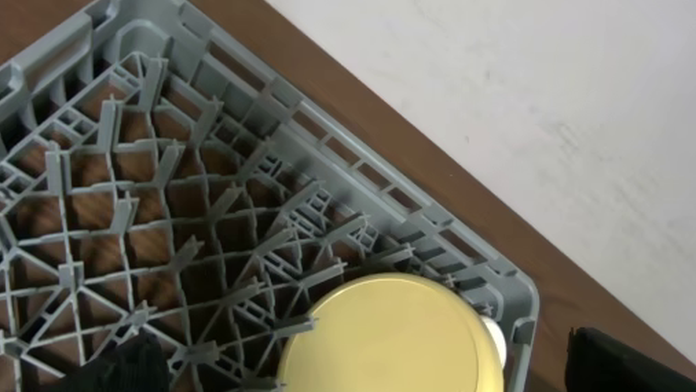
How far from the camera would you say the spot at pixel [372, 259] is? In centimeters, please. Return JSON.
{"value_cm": 47.7}
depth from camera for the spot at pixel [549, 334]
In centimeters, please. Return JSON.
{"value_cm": 60.2}
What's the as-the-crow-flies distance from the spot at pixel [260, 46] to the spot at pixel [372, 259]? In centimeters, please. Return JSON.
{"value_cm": 27.9}
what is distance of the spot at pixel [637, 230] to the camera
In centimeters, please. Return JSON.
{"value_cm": 58.4}
